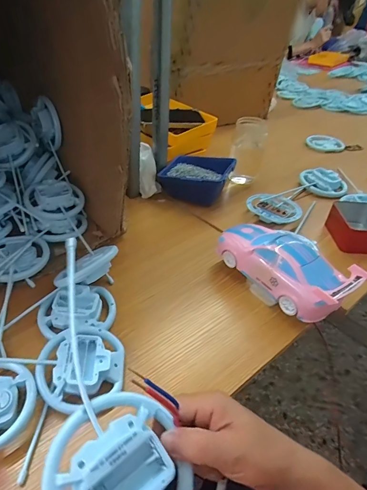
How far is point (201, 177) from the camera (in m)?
0.682
